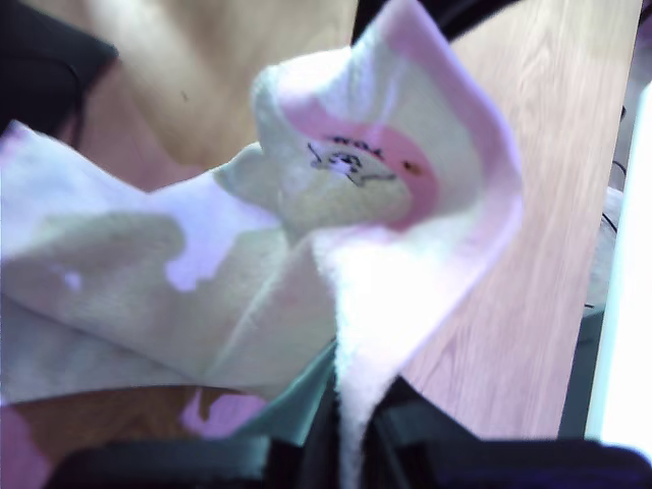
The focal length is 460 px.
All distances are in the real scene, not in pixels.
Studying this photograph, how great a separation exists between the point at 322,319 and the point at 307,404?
0.766 ft

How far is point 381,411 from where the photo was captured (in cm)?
9.0

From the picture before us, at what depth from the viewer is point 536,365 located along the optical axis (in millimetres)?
363

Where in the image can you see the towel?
[307,234]

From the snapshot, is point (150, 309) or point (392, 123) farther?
point (150, 309)

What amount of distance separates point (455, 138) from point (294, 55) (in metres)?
0.338

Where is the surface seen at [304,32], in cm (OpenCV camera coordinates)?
(-2.6, -19.7, 41.9)

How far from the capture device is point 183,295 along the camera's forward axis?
1.059 ft

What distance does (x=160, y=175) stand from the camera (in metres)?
0.361

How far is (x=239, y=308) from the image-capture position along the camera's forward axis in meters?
0.326

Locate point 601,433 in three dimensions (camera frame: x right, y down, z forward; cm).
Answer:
(20.7, 14.1, 35.7)

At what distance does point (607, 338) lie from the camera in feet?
1.267

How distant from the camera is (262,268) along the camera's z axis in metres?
0.334

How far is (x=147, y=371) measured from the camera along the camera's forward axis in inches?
12.43

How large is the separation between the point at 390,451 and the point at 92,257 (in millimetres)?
298

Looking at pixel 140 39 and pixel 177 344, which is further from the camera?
pixel 140 39

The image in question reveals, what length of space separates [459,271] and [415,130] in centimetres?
4.2

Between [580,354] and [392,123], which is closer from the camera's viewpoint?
[392,123]
